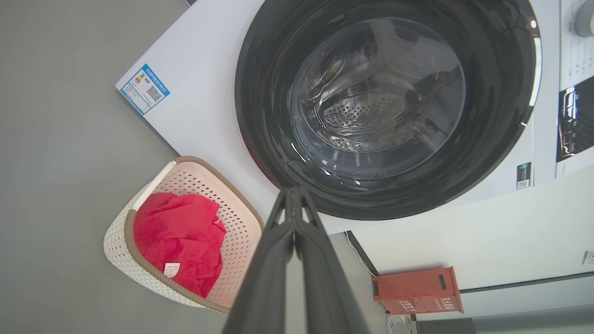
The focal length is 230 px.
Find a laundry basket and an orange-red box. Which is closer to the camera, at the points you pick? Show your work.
Laundry basket: pixel (188, 176), depth ≈ 49.3 cm
Orange-red box: pixel (415, 292), depth ≈ 128.6 cm
Comparison: 49.3 < 128.6
Closer to the camera: laundry basket
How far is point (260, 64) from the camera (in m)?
0.383
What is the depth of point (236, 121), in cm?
48.9
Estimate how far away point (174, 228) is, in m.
0.435
